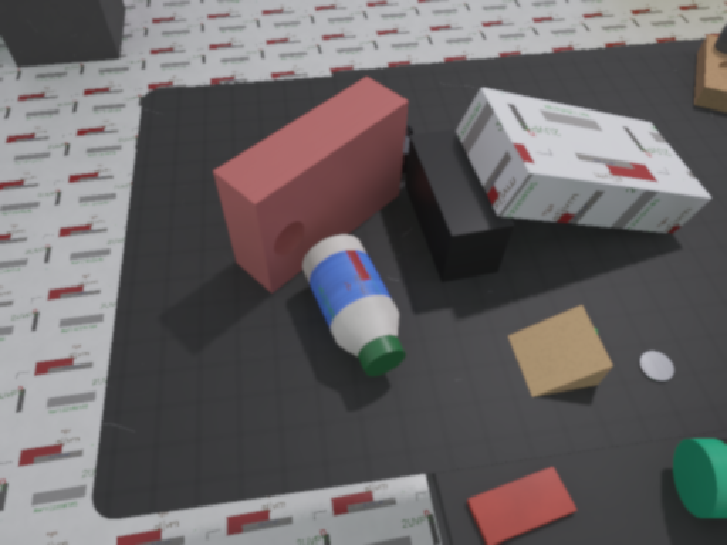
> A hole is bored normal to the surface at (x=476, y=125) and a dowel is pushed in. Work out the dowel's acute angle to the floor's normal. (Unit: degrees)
70 degrees.
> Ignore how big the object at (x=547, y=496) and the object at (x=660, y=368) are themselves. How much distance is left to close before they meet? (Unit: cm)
10.6cm.
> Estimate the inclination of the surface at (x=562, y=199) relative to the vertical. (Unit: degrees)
0 degrees.
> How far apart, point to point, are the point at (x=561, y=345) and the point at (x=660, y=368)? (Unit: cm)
7.6cm.
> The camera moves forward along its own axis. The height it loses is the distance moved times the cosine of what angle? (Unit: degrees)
37 degrees.
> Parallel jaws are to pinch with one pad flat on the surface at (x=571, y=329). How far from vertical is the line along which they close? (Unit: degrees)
30 degrees.
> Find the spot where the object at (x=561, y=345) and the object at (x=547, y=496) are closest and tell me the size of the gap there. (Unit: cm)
5.0cm.
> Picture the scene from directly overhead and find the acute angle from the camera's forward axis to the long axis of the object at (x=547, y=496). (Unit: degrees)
69 degrees.
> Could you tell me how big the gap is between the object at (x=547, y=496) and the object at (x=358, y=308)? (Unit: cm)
9.6cm.
